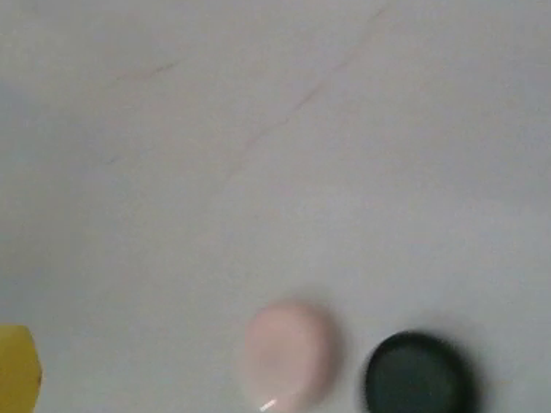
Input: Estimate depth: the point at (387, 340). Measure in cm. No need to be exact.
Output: 25 cm
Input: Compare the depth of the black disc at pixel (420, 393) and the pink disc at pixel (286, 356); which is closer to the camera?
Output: the black disc
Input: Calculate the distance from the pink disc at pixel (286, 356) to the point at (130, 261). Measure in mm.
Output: 139 mm
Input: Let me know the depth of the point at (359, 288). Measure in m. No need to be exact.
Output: 0.28 m
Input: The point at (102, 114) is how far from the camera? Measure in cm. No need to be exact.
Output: 44 cm
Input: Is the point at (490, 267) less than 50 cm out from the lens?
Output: yes
